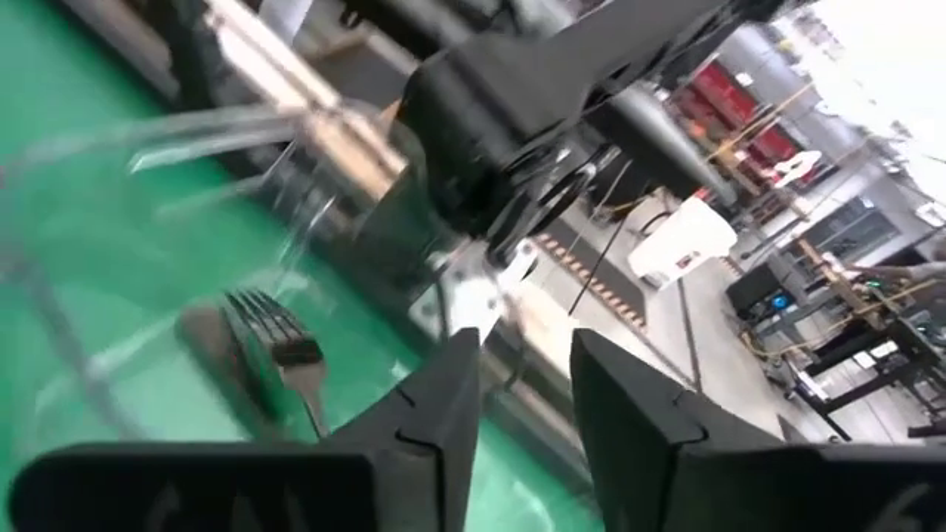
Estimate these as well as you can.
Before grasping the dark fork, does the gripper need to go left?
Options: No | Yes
Yes

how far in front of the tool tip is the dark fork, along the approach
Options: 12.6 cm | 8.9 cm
8.9 cm

